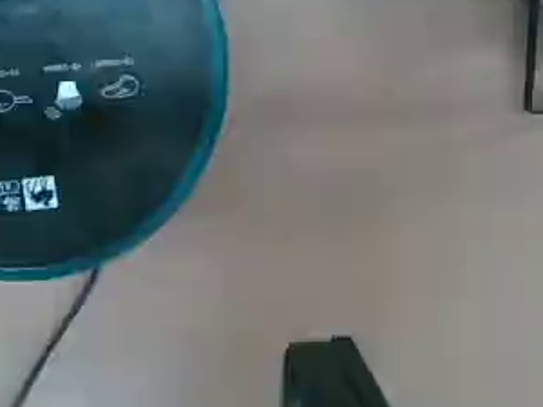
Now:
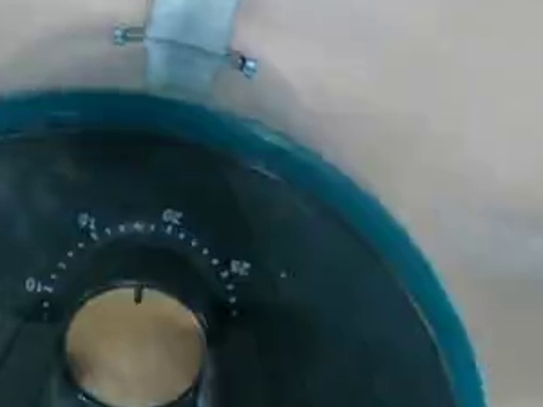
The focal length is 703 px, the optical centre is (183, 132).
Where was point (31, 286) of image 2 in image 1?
out of view
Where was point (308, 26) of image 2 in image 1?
out of view
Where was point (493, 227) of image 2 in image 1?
out of view
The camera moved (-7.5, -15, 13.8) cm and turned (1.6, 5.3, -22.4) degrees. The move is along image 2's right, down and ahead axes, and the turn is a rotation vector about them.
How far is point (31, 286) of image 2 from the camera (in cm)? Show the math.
Match in image 1: out of view, so can't triangulate
Depth by eye ≈ 17.2 cm
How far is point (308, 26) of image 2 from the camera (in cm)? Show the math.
Match in image 1: out of view, so can't triangulate
Depth by eye ≈ 41.9 cm
